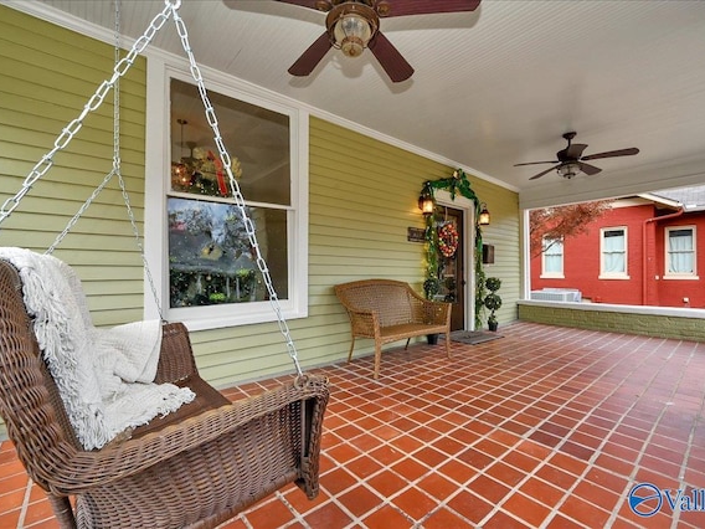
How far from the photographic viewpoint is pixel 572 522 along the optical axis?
4.46 ft

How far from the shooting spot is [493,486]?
1.59 metres

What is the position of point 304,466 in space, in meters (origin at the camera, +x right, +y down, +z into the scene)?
(-0.17, 0.71, 1.12)

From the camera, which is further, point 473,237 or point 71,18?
point 473,237

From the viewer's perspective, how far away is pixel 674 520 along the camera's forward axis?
4.49ft

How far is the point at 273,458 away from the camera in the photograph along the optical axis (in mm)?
1078

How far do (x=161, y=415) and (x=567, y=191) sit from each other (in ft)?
23.0

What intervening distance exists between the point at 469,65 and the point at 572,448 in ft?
9.81

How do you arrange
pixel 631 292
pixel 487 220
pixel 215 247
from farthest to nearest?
pixel 631 292 > pixel 487 220 > pixel 215 247

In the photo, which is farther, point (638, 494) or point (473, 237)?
point (473, 237)

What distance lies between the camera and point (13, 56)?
2.11 m

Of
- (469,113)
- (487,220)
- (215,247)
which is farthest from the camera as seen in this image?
(487,220)

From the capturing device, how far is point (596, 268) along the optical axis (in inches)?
332

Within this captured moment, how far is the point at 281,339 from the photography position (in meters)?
3.26

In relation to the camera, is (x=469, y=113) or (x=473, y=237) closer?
(x=469, y=113)

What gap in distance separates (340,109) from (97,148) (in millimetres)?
2272

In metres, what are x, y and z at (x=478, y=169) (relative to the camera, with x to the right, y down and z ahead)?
(2.25, -1.69, 5.59)

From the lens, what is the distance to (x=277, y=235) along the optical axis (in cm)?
336

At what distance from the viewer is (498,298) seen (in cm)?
532

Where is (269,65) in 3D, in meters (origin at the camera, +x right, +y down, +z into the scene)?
(-0.72, -1.75, 2.80)

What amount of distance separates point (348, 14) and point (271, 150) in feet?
6.25

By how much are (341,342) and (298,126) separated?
2.46 metres

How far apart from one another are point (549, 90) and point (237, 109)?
3.04 m
